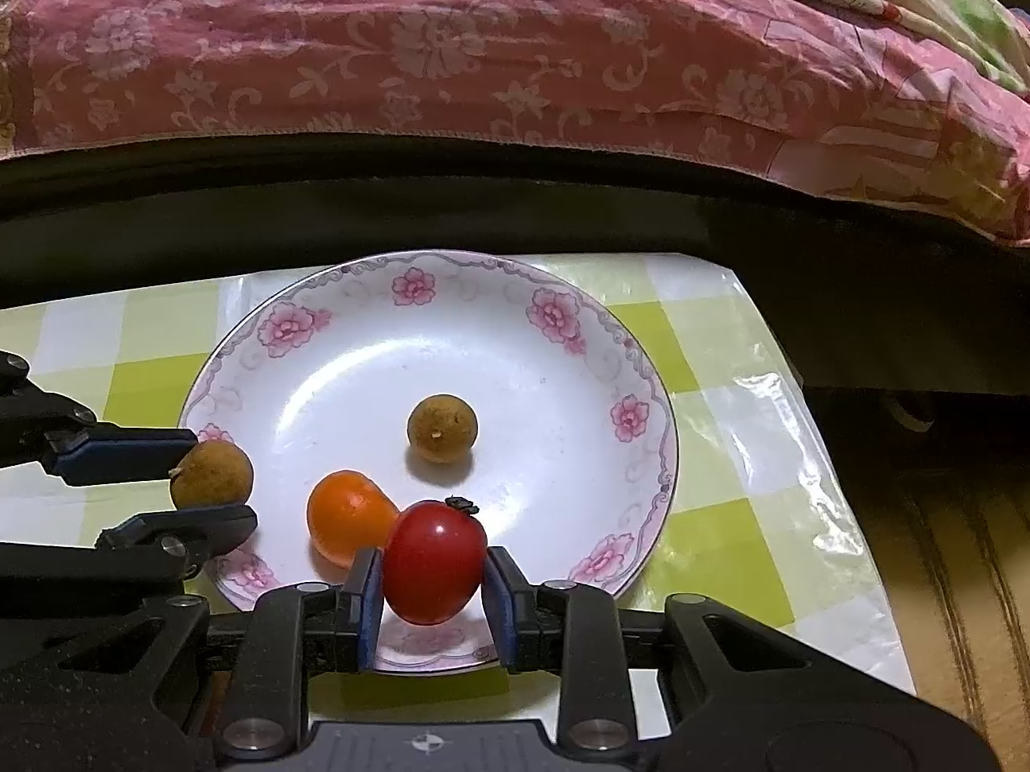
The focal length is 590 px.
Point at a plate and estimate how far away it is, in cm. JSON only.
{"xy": [319, 379], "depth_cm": 24.9}
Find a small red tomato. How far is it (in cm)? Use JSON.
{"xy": [434, 555], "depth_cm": 14.2}
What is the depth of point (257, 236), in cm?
29.7
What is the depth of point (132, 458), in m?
0.163
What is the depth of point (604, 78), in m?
0.242
